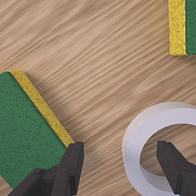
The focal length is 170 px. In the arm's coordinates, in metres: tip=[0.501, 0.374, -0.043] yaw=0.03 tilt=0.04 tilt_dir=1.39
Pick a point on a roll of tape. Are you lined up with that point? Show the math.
Roll of tape: at (162, 118)
Spot straight below the gripper: (115, 124)
Error right in the image ≈ 0.041 m
Error up in the image ≈ 0.015 m
Image right, in the arm's axes = (cos(yaw), sin(yaw)) = (cos(0.03), sin(0.03)) = (1.000, 0.030)
Image up, in the arm's axes = (-sin(yaw), cos(yaw)) = (-0.030, 1.000)
Move = error right * image right + error up * image up = 0.041 * (1.000, 0.030) + 0.015 * (-0.030, 1.000) = (0.041, 0.016) m
Goal = tip + move = (0.501, 0.374) + (0.041, 0.016) = (0.542, 0.390) m
Length of the move = sqrt(0.041^2 + 0.016^2) = 0.044 m
Lined up (within 0.02 m)? 0.044 >= 0.02, so no
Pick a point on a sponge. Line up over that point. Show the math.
Sponge: at (17, 127)
Spot straight below the gripper: (115, 124)
Error right in the image ≈ -0.091 m
Error up in the image ≈ 0.009 m
Image right, in the arm's axes = (cos(yaw), sin(yaw)) = (cos(0.03), sin(0.03)) = (1.000, 0.030)
Image up, in the arm's axes = (-sin(yaw), cos(yaw)) = (-0.030, 1.000)
Move = error right * image right + error up * image up = -0.091 * (1.000, 0.030) + 0.009 * (-0.030, 1.000) = (-0.091, 0.006) m
Goal = tip + move = (0.501, 0.374) + (-0.091, 0.006) = (0.410, 0.380) m
Length of the move = sqrt((-0.091)^2 + 0.006^2) = 0.091 m
Lined up already (within 0.02 m)? 0.091 >= 0.02, so no
